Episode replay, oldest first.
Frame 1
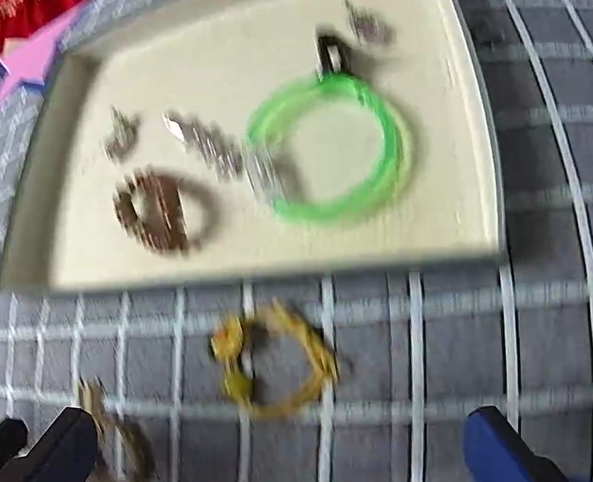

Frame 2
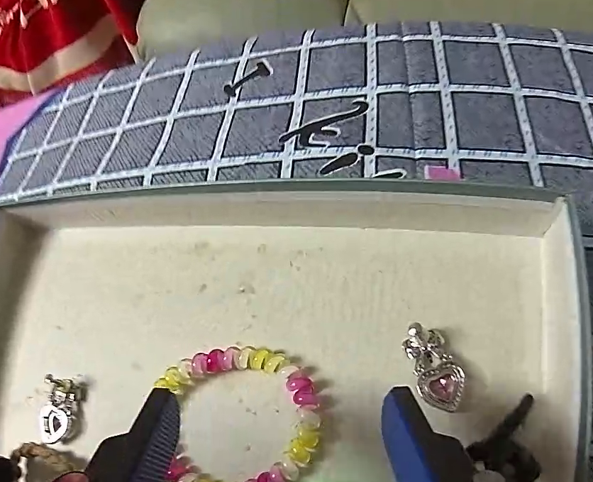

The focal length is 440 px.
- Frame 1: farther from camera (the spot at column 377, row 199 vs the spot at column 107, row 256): the spot at column 107, row 256
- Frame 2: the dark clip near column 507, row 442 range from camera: 12.5 cm
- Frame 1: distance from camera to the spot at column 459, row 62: 20.0 cm
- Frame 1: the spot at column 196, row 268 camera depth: 22.0 cm
